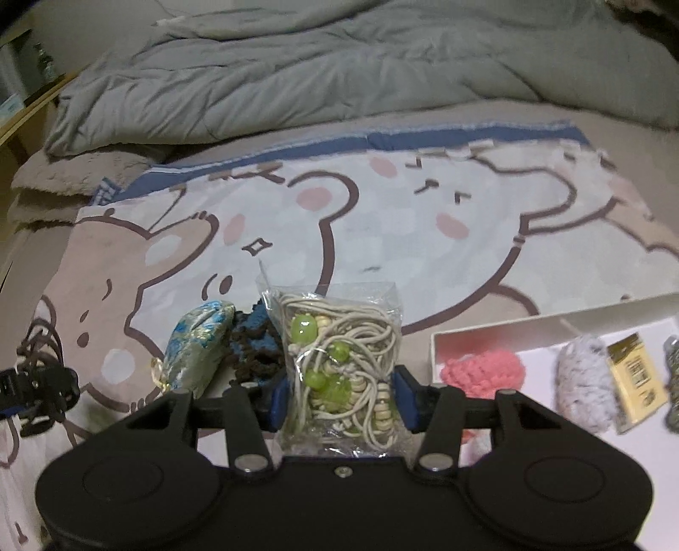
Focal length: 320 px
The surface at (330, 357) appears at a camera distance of 128 mm.
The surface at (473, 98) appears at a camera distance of 518 mm.
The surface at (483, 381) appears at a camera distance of 191 mm.
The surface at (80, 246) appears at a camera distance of 402 mm.
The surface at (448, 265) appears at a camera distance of 305 mm.
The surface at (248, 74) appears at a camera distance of 506 mm.
